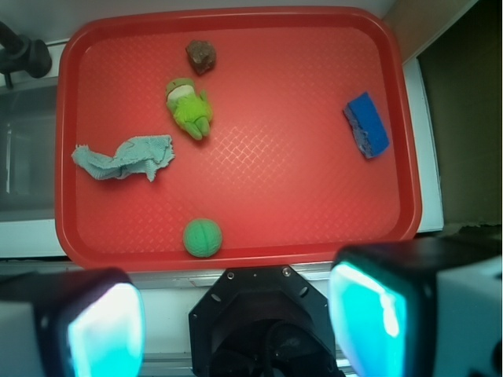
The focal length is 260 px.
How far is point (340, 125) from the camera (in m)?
0.30
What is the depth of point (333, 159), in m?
0.30
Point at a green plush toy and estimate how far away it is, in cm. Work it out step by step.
Pixel: (189, 107)
Edges: (175, 79), (206, 135)
Size in the image = √((206 - 175)² + (135 - 79)²) = 64 px
Actual size ≈ 7.4 cm
Distance from the camera = focal length × actual size / size in the image = 260 × 7.4 / 64 = 30.1 cm
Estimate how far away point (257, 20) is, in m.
0.31
